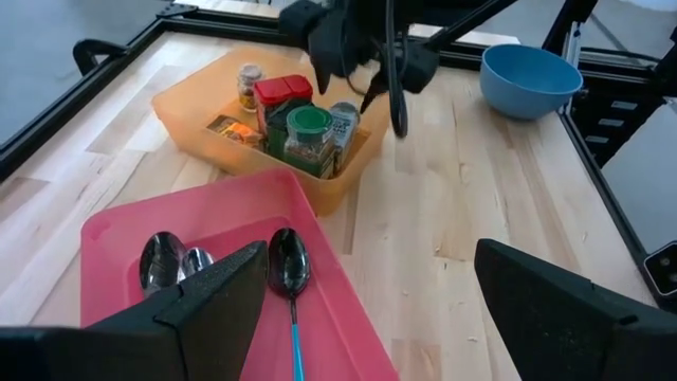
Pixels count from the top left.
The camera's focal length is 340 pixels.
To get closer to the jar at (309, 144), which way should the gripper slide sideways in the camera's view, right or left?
left

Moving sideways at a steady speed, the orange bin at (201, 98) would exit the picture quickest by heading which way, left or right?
left

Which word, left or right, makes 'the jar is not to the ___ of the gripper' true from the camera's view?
right

